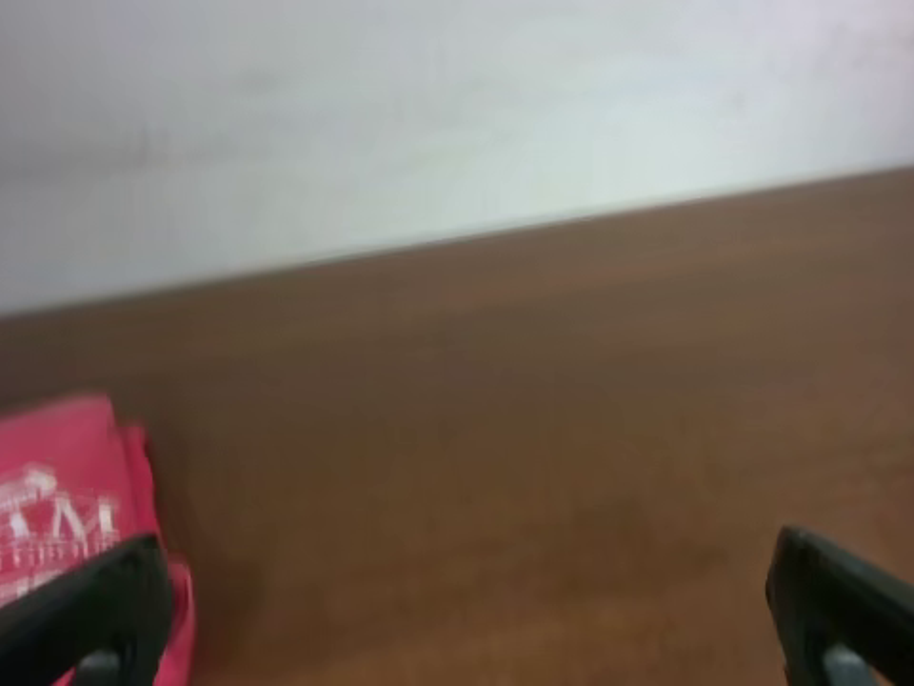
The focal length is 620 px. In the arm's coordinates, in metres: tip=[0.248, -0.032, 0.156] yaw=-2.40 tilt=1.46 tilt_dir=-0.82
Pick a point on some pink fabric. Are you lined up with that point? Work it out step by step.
Pink fabric: at (0, 498)
Spot straight below the gripper: below the image
Gap right in the image ≈ -0.235 m
Gap up in the image ≈ 0.143 m
Image right, in the arm's axes = (cos(yaw), sin(yaw)) = (cos(-2.40), sin(-2.40)) = (-0.737, -0.675)
Image up, in the arm's axes = (-sin(yaw), cos(yaw)) = (0.675, -0.737)
Move = gap right * image right + gap up * image up = -0.235 * (-0.737, -0.675) + 0.143 * (0.675, -0.737) = (0.270, 0.053) m
Goal = tip + move = (0.248, -0.032) + (0.270, 0.053) = (0.518, 0.021) m
Distance to move = sqrt(0.270^2 + 0.053^2) = 0.275 m
Lined up (within 0.02 m)? 0.275 >= 0.02, so no
